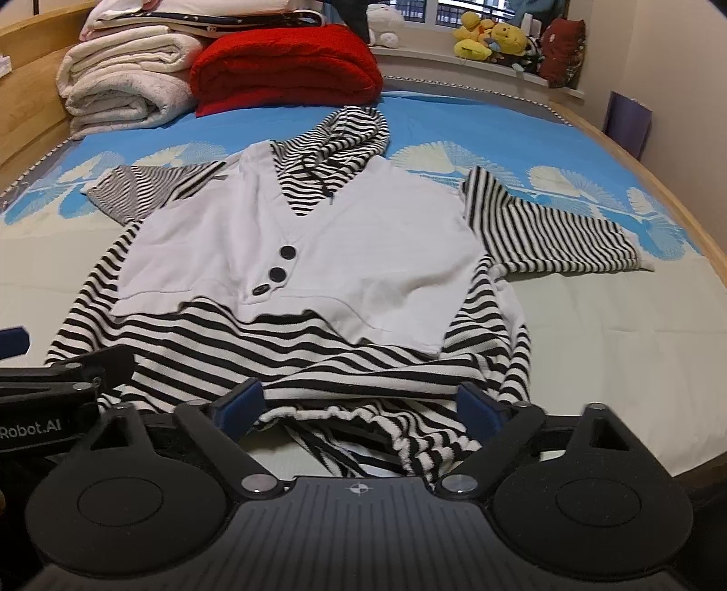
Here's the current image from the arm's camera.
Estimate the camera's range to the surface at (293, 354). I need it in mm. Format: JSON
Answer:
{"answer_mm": 293}
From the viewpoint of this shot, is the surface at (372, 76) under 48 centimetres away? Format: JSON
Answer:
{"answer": false}
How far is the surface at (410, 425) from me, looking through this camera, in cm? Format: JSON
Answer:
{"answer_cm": 24.1}
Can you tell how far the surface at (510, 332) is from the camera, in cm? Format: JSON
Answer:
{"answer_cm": 31.3}
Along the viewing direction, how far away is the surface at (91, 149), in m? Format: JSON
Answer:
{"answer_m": 0.741}
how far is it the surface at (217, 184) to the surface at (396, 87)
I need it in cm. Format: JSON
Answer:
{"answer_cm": 90.3}
